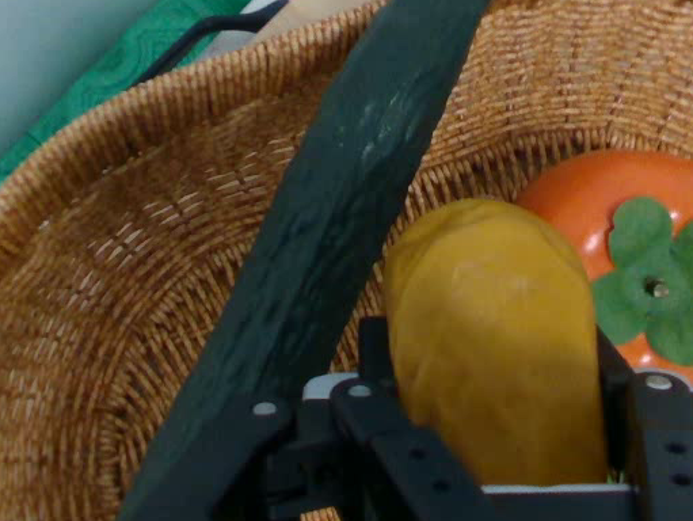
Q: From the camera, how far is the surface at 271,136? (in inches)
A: 12.2in.
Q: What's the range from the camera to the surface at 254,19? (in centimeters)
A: 36.9cm.
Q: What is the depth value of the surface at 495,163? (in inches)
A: 12.6in.
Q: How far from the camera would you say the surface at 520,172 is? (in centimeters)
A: 32.0cm.
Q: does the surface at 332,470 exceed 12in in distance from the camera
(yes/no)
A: No.
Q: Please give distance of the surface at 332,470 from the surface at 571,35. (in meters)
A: 0.232m.
